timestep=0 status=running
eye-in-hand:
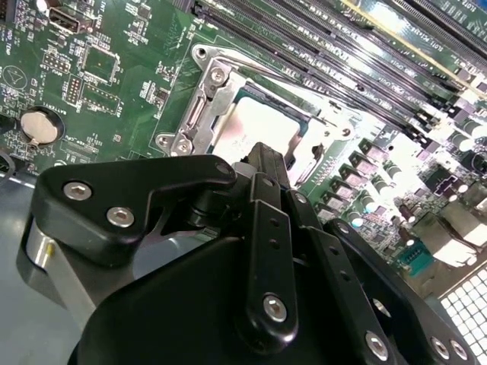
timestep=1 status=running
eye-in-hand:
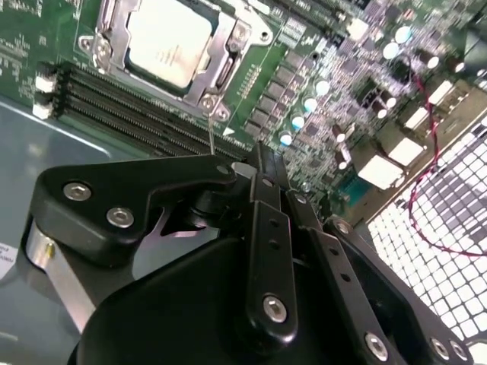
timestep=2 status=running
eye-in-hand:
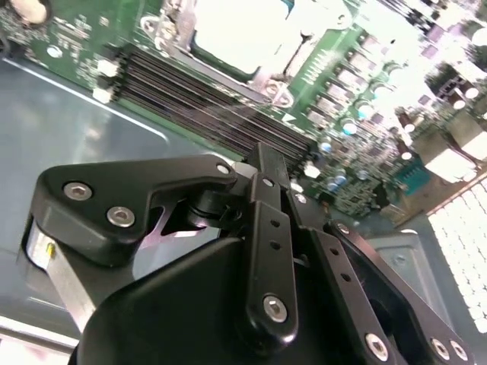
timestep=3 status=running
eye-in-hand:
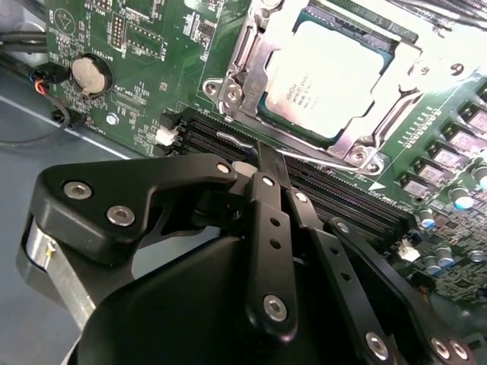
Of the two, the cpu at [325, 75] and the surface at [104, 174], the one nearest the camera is the surface at [104, 174].
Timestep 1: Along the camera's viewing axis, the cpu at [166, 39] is 6.8 inches out.
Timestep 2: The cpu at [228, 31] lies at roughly 6.6 inches from the camera.
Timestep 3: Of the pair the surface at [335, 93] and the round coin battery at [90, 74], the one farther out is the round coin battery at [90, 74].
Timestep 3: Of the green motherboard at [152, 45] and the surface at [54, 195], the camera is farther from the green motherboard at [152, 45].
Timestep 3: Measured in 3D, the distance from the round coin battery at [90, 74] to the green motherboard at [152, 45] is 1.6 inches.
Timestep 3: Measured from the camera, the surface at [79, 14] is 6.0 inches away.
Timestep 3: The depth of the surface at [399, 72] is 4.9 inches.
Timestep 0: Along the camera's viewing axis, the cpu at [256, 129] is 6.8 inches out.
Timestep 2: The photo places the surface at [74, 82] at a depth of 8.3 inches.
